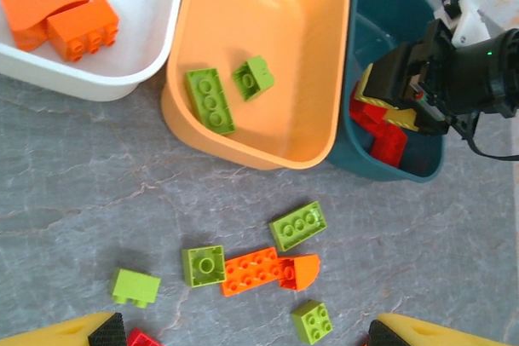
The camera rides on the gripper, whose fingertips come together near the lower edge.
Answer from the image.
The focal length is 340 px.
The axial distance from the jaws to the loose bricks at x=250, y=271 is 19 cm.
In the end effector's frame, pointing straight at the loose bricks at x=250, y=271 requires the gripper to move down.
